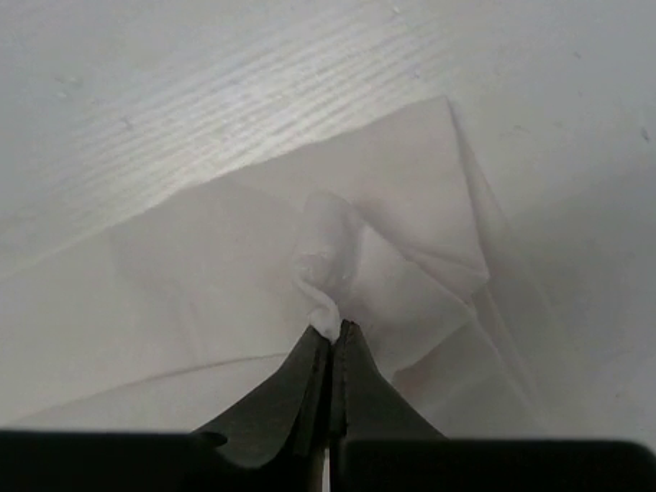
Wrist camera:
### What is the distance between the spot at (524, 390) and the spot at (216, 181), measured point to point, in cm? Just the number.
12.9

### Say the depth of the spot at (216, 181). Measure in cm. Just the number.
19.6

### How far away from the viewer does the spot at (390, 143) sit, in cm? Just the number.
19.0

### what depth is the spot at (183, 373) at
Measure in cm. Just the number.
20.3

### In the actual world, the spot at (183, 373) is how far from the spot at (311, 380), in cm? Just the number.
11.5

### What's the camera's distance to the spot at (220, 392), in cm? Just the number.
20.3

